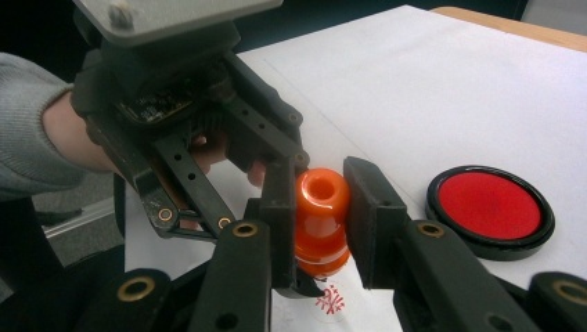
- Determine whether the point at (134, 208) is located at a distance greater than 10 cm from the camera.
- Yes
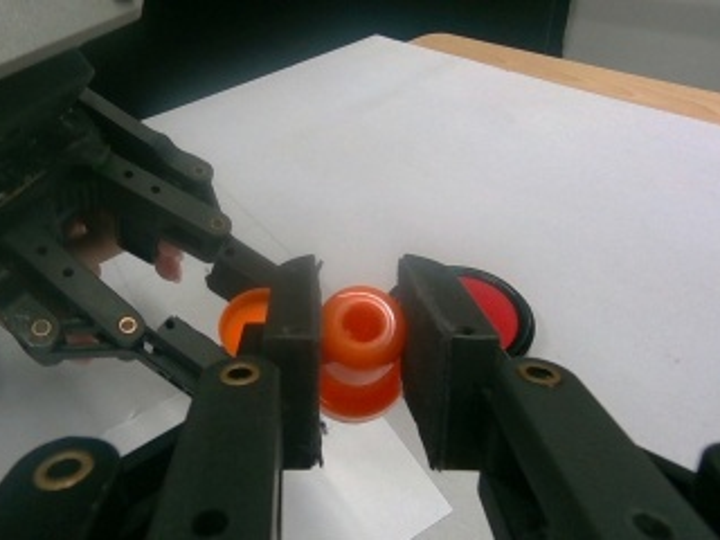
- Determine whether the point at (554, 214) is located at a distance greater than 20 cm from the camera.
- Yes
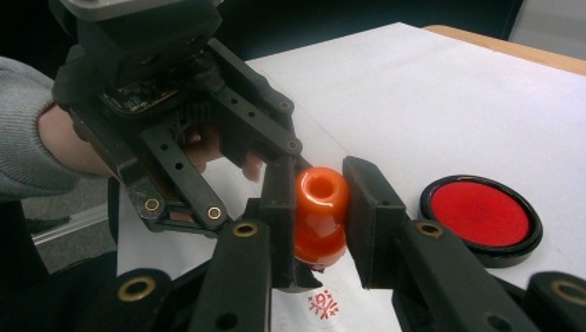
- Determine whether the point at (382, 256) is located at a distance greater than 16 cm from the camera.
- No
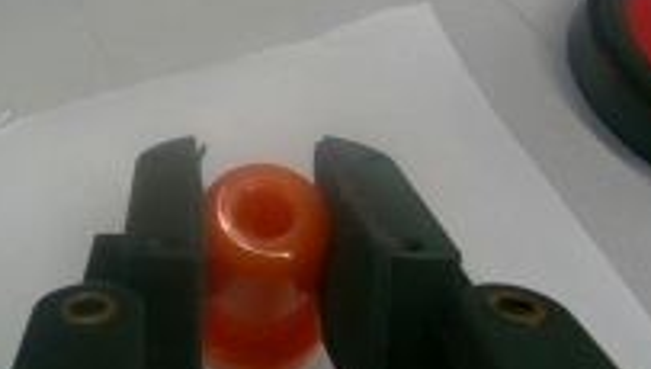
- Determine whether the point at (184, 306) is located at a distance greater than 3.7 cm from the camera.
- Yes
